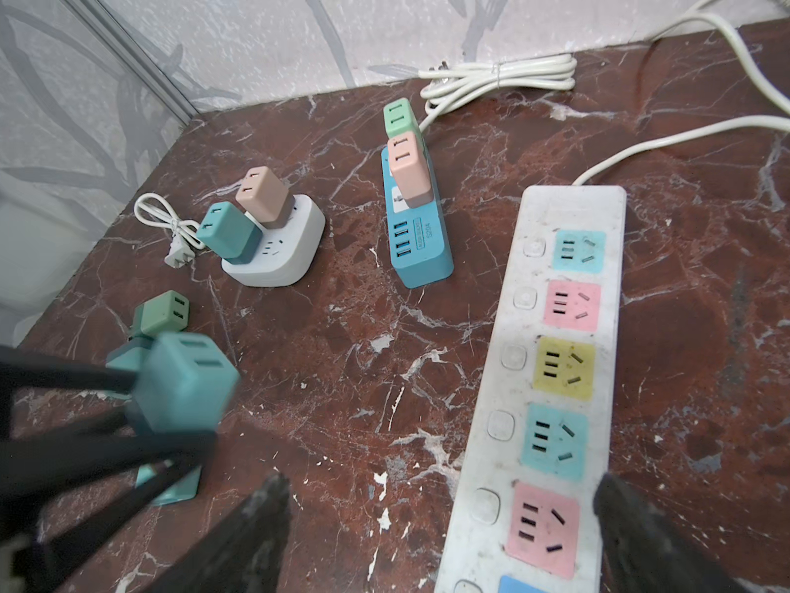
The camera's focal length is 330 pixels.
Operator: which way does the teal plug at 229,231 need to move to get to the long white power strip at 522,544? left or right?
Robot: Right
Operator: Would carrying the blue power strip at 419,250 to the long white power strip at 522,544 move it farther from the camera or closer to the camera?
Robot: Closer
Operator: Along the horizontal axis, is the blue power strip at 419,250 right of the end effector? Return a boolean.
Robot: False
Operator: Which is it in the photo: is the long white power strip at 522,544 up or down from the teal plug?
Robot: Down
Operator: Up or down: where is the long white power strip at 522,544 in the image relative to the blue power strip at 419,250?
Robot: Down
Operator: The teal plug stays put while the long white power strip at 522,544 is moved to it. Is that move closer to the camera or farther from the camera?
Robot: Farther
